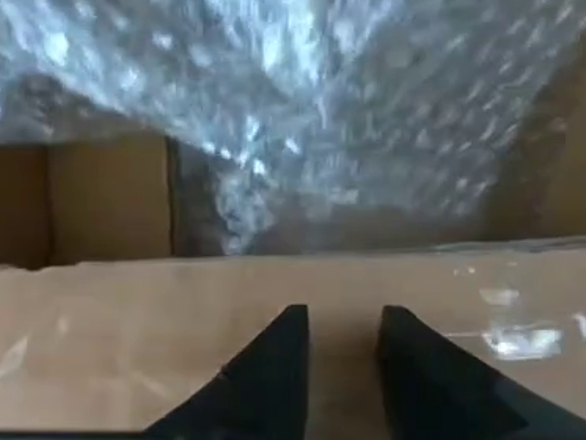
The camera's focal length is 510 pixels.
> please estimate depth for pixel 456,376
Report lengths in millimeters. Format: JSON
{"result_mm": 72}
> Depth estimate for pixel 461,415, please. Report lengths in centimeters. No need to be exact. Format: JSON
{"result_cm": 6}
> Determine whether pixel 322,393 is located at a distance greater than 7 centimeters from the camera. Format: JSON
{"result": true}
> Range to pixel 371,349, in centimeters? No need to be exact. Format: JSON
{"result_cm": 10}
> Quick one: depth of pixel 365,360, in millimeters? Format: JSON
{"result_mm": 102}
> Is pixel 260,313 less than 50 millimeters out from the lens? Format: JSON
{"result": false}
